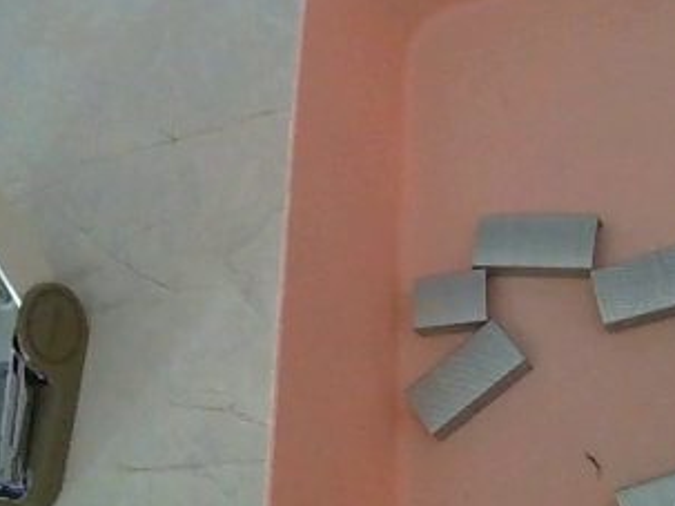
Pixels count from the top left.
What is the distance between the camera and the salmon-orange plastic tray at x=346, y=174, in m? approximately 0.198 m
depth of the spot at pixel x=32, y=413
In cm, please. approximately 23.6 cm
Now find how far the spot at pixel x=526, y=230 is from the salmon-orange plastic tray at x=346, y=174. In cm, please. approximately 4.2 cm
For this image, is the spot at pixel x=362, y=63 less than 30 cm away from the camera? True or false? true
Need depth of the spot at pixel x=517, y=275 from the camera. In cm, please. approximately 19.6 cm
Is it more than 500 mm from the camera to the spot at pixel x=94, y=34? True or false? false
